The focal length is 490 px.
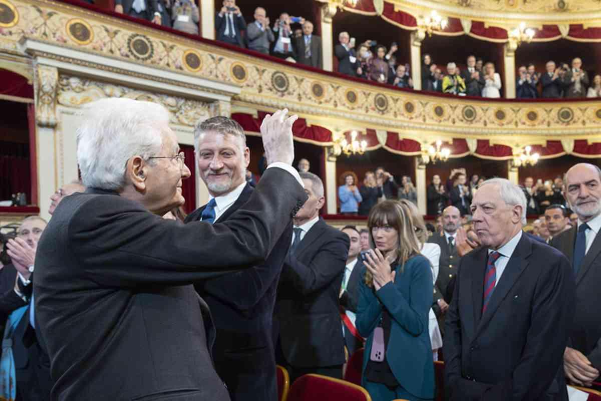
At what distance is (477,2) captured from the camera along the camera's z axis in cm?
1305

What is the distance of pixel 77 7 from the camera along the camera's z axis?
609 cm

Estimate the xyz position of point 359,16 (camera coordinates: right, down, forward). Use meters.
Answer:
(1.39, -4.35, 11.56)

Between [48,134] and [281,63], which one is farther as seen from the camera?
[281,63]

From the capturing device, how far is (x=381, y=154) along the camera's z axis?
12.6 metres

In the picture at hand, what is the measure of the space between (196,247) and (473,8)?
13923mm

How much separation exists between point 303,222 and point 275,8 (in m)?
9.44

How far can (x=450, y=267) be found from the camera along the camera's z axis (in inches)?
193

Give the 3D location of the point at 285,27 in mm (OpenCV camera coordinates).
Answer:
(-302, -3418, 9648)

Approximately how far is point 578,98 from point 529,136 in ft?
5.01

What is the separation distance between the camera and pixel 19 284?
262 cm

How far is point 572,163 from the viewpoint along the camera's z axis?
1402 centimetres

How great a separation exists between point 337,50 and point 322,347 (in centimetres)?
914

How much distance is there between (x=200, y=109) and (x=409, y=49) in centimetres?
699

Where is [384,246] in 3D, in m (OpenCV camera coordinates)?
(0.43, 0.24, 2.48)

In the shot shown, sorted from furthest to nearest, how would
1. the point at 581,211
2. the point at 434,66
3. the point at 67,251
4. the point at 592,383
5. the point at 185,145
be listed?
the point at 434,66
the point at 185,145
the point at 581,211
the point at 592,383
the point at 67,251

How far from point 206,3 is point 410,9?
19.3ft

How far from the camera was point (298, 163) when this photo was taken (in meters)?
9.92

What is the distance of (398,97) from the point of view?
36.5ft

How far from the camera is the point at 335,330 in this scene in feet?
7.97

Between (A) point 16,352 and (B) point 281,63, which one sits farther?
(B) point 281,63

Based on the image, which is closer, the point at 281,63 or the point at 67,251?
the point at 67,251

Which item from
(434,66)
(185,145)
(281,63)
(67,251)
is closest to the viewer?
(67,251)
